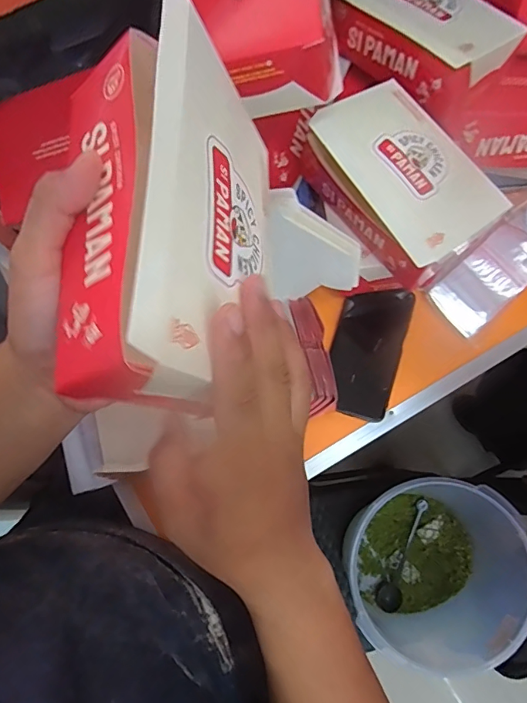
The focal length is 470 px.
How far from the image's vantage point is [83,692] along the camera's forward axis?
220 millimetres

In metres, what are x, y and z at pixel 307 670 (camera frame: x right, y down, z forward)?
(0.027, 0.194, 0.269)

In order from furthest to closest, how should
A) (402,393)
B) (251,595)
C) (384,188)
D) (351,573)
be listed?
(351,573) > (402,393) > (384,188) > (251,595)

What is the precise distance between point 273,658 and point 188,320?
0.674ft

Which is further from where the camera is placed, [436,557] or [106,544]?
[436,557]

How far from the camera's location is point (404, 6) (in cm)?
49.6

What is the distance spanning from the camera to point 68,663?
23.2cm

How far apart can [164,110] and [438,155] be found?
337 millimetres

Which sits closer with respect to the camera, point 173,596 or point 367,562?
point 173,596

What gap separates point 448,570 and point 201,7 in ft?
2.707

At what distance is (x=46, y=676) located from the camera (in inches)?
8.54

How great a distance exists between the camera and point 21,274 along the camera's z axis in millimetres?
241

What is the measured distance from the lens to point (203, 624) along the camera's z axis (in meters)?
0.338

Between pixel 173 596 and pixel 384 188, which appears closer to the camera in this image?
pixel 173 596

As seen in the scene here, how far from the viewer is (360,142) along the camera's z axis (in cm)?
44.4

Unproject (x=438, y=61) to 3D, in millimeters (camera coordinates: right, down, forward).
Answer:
(166, -272, 472)

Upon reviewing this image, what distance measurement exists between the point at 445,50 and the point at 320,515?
0.701m

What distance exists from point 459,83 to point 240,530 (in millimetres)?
477

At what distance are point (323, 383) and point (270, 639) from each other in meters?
0.247

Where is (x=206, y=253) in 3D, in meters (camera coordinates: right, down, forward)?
(-0.027, -0.045, 0.223)

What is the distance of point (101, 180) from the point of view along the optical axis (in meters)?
0.242

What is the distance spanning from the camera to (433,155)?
1.512 ft

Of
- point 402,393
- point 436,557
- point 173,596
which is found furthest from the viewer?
point 436,557
